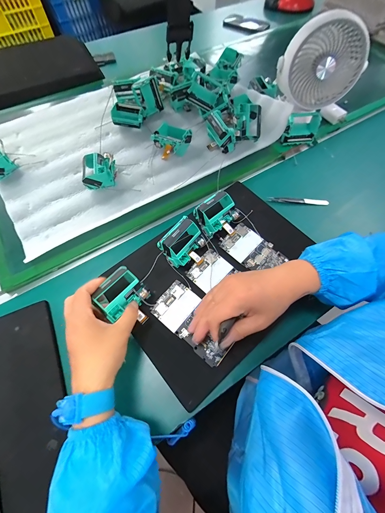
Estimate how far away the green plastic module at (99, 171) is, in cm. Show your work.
Edge pixels: (95, 152), (95, 189)
Actual span: about 7.3 cm
Span in pixels = 189 - 152 = 37 px
Focal length: about 230 px
Distance = focal length * actual span / span in pixels = 230 * 7.3 / 37 = 45.4 cm
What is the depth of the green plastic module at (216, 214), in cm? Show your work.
Edge pixels: (200, 225), (234, 201)
Actual span: about 7.3 cm
Span in pixels = sqrt((234 - 200)^2 + (225 - 201)^2) = 42 px
Distance = focal length * actual span / span in pixels = 230 * 7.3 / 42 = 40.0 cm
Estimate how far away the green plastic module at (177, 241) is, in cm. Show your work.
Edge pixels: (198, 227), (167, 258)
Actual span: about 7.3 cm
Span in pixels = sqrt((198 - 167)^2 + (258 - 227)^2) = 44 px
Distance = focal length * actual span / span in pixels = 230 * 7.3 / 44 = 38.2 cm
